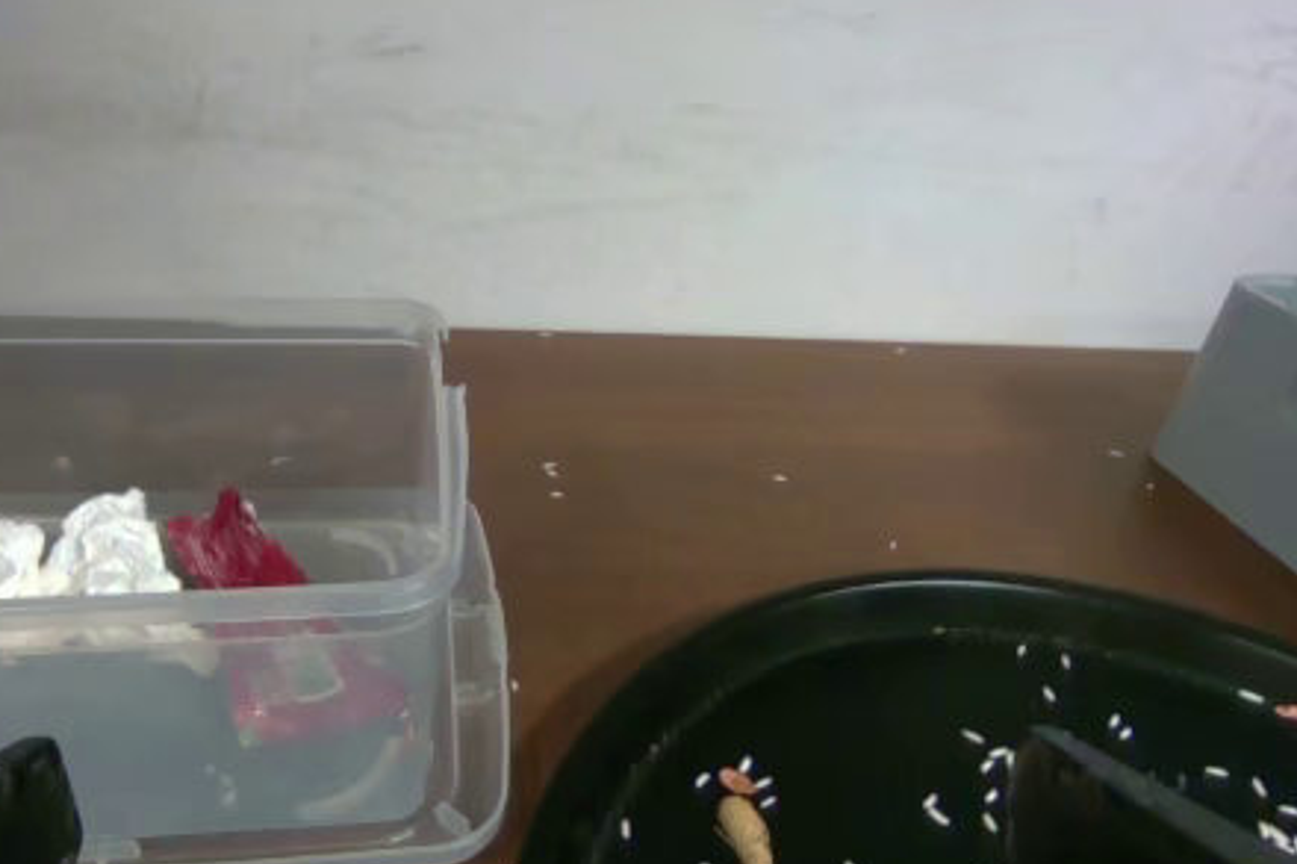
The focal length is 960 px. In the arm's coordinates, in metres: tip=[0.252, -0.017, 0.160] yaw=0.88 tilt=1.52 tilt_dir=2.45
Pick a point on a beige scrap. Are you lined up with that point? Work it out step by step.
Beige scrap: at (750, 835)
Where the gripper would land if lowered straight down: below the picture
Gap right in the picture ≈ 0.072 m
Gap up in the picture ≈ 0.127 m
Picture right, in the arm's axes = (cos(yaw), sin(yaw)) = (cos(0.88), sin(0.88)) = (0.637, 0.771)
Picture up, in the arm's axes = (-sin(yaw), cos(yaw)) = (-0.771, 0.637)
Move = gap right × picture right + gap up × picture up = 0.072 × (0.637, 0.771) + 0.127 × (-0.771, 0.637) = (-0.052, 0.136) m
New position = tip + move = (0.252, -0.017) + (-0.052, 0.136) = (0.200, 0.119) m
Length of the move = √((-0.052)² + 0.136²) = 0.146 m
Lined up (within 0.02 m)? 0.146 ≥ 0.02, so no
